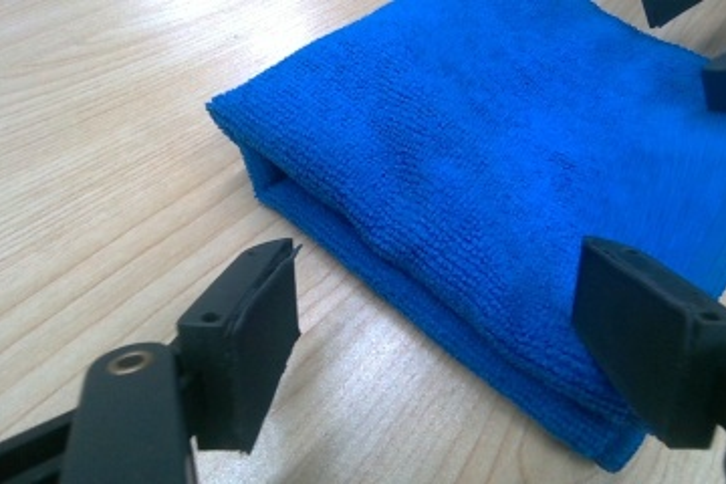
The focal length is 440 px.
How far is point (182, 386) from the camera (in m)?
0.064
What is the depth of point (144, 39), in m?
0.188
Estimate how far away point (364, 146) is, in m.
0.105
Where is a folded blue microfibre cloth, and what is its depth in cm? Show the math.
Pixel: (529, 172)
Edge pixels: (295, 53), (719, 294)
Apparent size = √((719 - 295)² + (294 - 53)²) = 488 px
Physical size ≈ 12.7 cm
Distance from the camera = focal length × physical size / apparent size = 440 × 12.7 / 488 = 11.5 cm
